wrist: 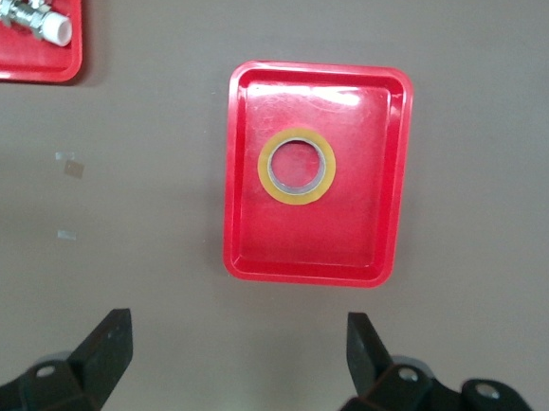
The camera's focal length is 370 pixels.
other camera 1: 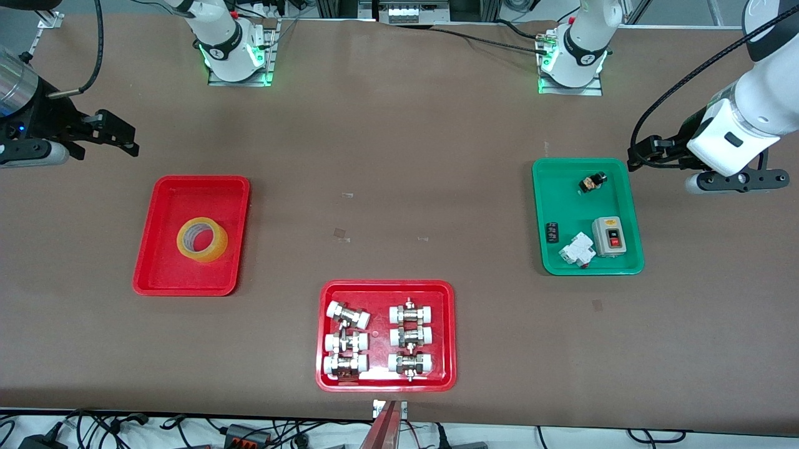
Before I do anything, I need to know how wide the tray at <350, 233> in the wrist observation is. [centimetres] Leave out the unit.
26.3
